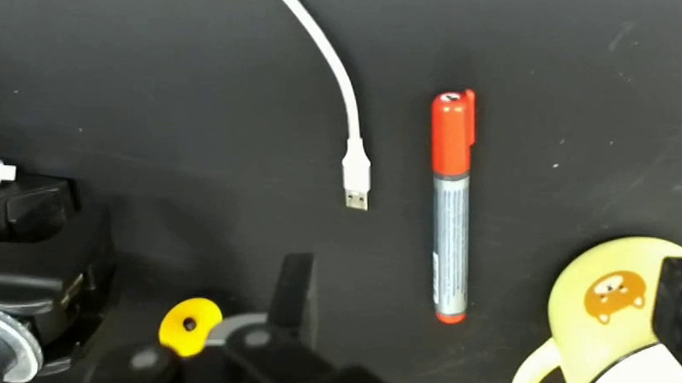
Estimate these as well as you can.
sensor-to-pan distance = No pan visible
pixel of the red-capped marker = column 451, row 213
